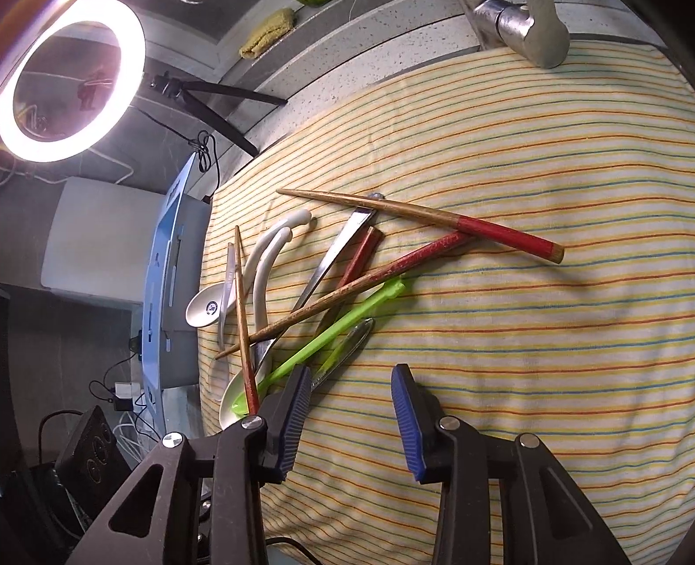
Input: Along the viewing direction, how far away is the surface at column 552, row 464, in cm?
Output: 4.9 cm
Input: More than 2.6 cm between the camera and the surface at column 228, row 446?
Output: yes
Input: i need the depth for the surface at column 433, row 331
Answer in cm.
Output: 12.2 cm
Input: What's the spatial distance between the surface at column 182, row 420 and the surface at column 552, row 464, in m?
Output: 0.534 m
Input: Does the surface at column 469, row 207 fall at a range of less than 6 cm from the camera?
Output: no
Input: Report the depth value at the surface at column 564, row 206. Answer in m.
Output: 0.090 m
